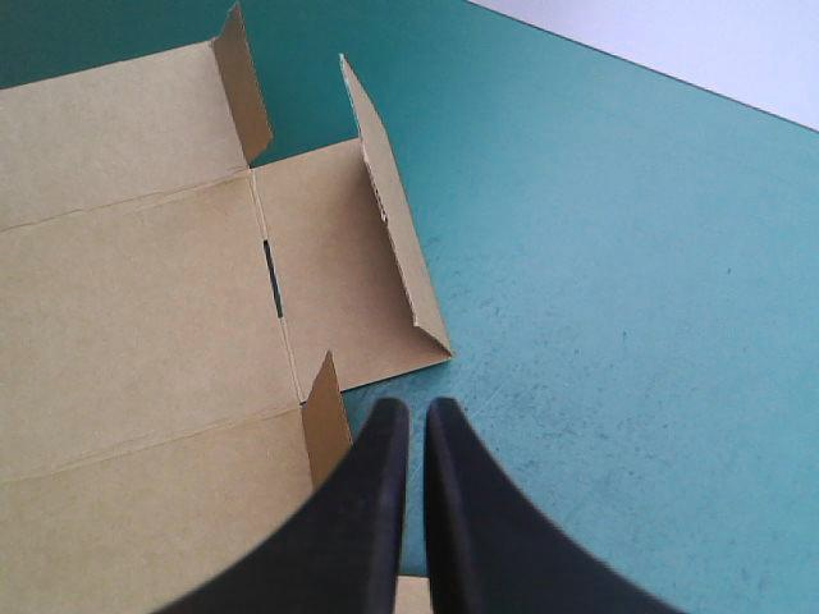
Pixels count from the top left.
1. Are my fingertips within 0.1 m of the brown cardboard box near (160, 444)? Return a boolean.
False
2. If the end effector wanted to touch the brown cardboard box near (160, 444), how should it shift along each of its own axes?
Left by 0.159 m, down by 0.170 m, forward by 0.237 m
